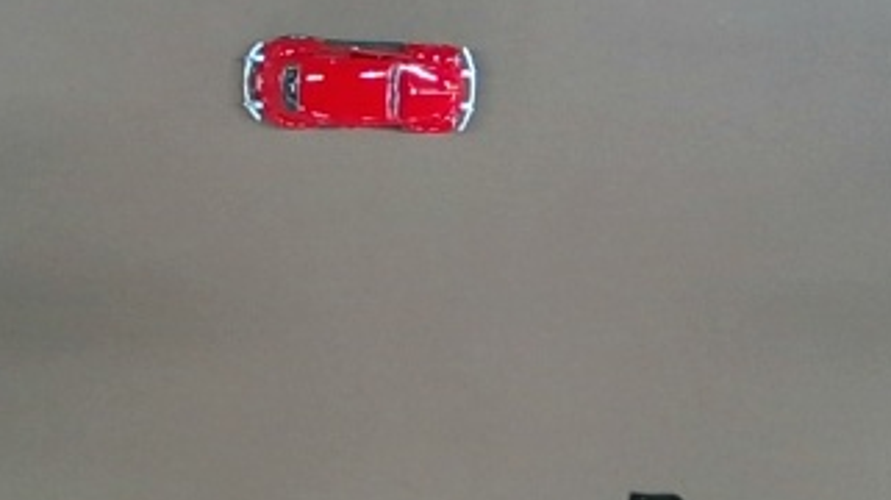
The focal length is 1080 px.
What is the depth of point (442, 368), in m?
0.592
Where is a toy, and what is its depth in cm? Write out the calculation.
Position in the image: (359, 87)
Endpoints: (242, 81), (475, 90)
Apparent span = sqrt((475 - 242)^2 + (90 - 81)^2) = 233 px
Real span: about 12.0 cm
Depth = focal length * real span / apparent span = 1080 * 12.0 / 233 = 55.6 cm
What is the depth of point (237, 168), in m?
0.569
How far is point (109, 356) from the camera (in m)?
0.582
